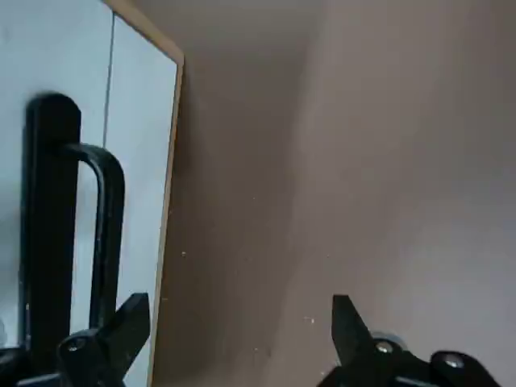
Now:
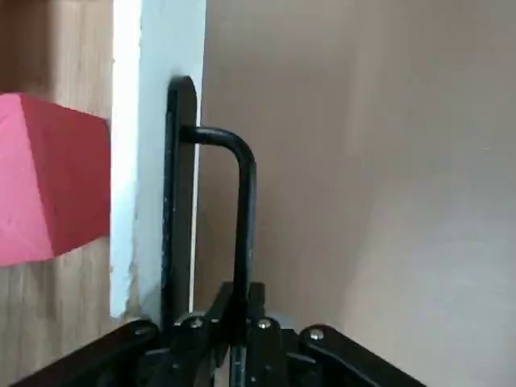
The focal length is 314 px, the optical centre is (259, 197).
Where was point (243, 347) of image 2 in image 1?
moved
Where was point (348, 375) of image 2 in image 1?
on the gripper
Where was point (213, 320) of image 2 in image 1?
on the gripper
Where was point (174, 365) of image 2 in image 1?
on the gripper
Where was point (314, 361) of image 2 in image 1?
on the gripper
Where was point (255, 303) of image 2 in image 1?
on the gripper
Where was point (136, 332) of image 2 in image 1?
on the gripper
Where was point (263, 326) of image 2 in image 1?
on the gripper
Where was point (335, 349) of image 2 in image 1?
on the gripper
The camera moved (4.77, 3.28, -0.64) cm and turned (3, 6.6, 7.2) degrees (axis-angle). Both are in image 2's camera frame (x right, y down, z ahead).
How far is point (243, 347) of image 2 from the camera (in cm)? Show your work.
Same point in image 1: it moved, so can't triangulate
Depth by eye ≈ 13.2 cm
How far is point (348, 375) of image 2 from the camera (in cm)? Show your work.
Same point in image 1: it moves with the camera, so can't triangulate
Depth by eye ≈ 8.7 cm
